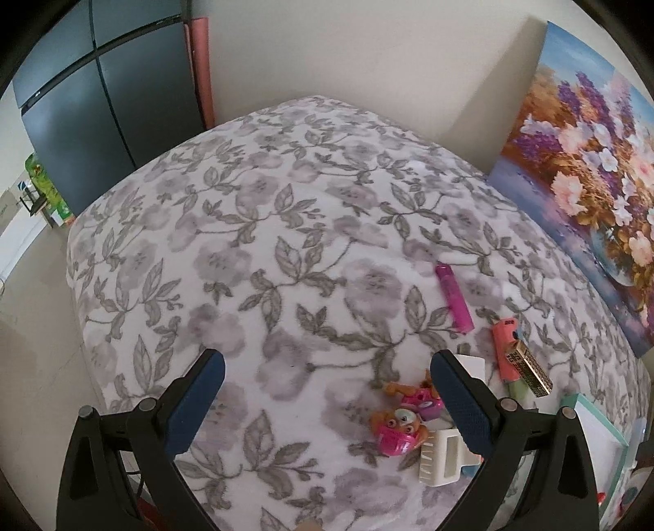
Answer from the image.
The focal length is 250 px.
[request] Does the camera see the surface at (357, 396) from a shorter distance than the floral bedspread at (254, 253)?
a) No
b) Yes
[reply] b
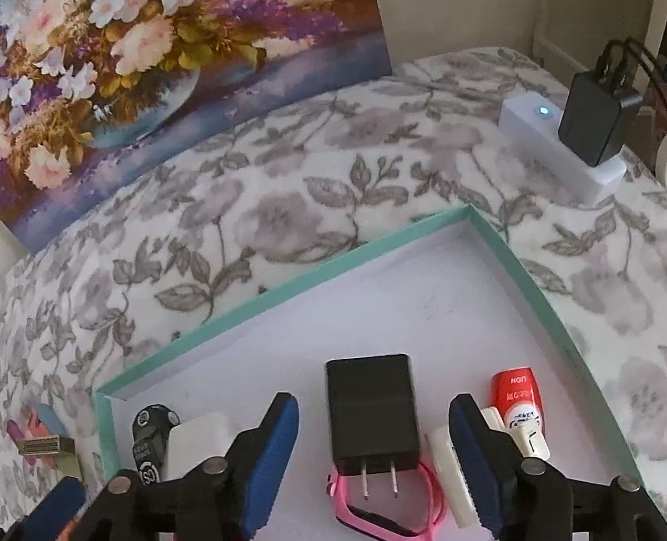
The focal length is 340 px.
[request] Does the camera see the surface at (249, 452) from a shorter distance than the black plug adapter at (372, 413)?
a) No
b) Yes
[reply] b
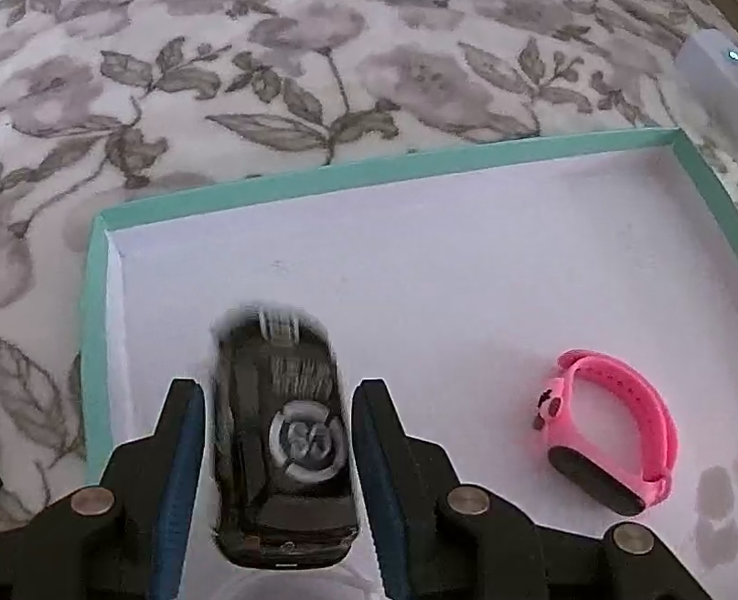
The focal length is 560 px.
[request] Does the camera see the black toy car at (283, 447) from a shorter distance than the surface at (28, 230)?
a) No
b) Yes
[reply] b
